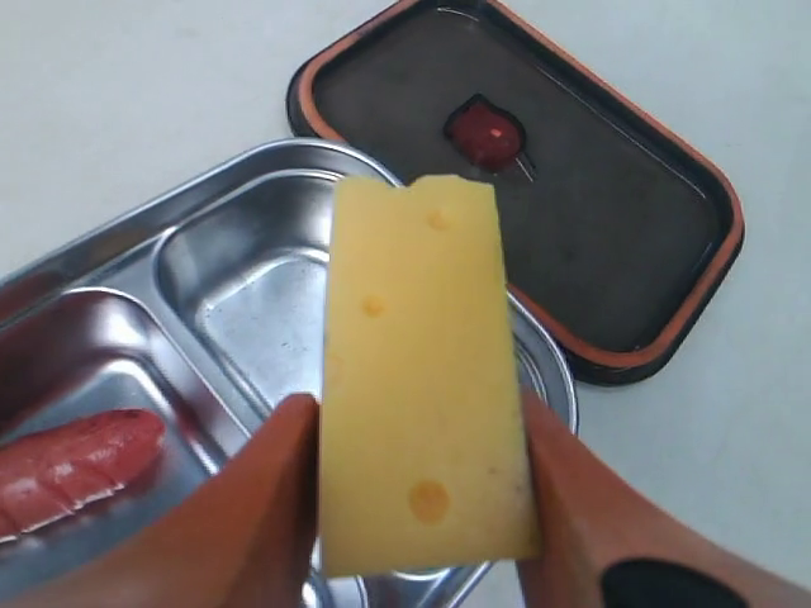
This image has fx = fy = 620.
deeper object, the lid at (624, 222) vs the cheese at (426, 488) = lid
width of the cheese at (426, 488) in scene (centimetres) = 3.0
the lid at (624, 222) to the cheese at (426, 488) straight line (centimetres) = 25.0
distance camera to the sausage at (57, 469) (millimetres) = 187
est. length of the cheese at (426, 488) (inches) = 2.5
